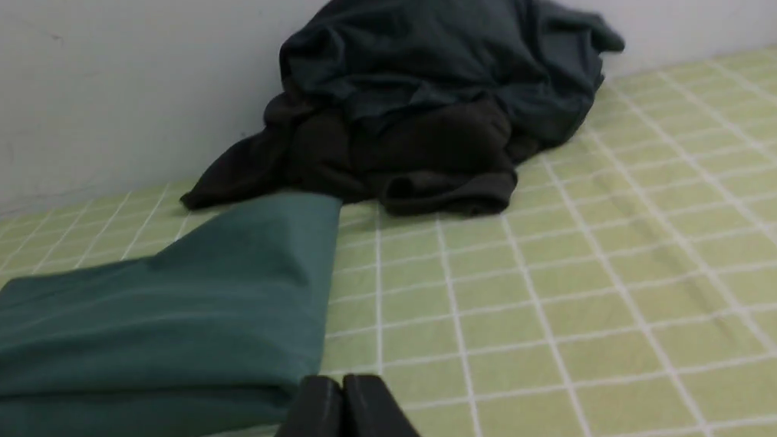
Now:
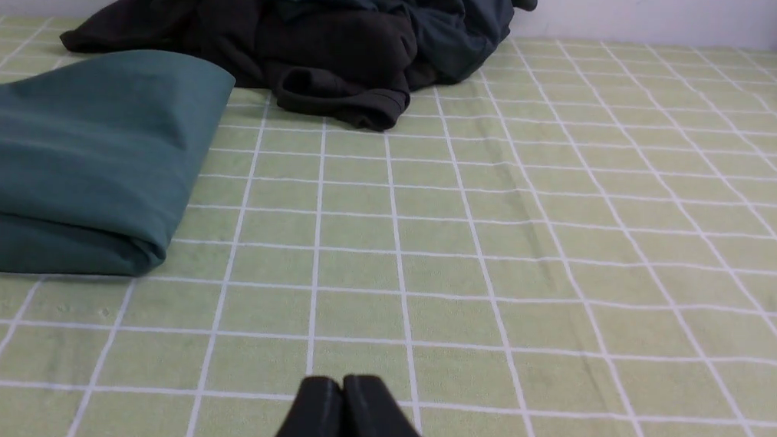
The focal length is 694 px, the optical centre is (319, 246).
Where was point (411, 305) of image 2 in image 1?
[581, 397]
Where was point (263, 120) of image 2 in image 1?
[377, 231]
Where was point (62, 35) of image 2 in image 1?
[181, 198]
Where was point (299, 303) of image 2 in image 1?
[460, 418]
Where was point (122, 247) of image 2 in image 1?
[273, 397]
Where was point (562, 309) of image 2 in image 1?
[754, 368]
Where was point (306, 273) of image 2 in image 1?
[459, 383]
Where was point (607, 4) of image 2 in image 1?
[702, 23]
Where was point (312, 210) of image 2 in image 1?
[448, 313]
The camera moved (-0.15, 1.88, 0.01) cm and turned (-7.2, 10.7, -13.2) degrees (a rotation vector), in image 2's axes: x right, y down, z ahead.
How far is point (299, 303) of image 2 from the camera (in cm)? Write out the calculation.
Same point in image 1: (460, 418)
Lens distortion: small
Corrected for the turn = (460, 418) rotated by (7.2, -10.7, 13.2) degrees = (296, 338)
Disparity in y = 338 - 303 = 35 px
Pixels from centre = 338 - 246 = 92 px
Depth = (focal length * move down - pixels from centre * move ahead) / disparity = (694 * 1.88 - 92 * 0.01) / 35 = (1304.72 - 0.92) / 35 = 1303.8 / 35 = 37.3 cm
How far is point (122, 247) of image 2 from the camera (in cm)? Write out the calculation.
Same point in image 1: (273, 397)
Lens distortion: small
Corrected for the turn = (273, 397) rotated by (7.2, -10.7, 13.2) degrees = (118, 282)
Disparity in y = 282 - 247 = 35 px
Pixels from centre = 282 - 246 = 36 px
Depth = (focal length * move down - pixels from centre * move ahead) / disparity = (694 * 1.88 - 36 * 0.01) / 35 = (1304.72 - 0.36) / 35 = 1304.36 / 35 = 37.3 cm
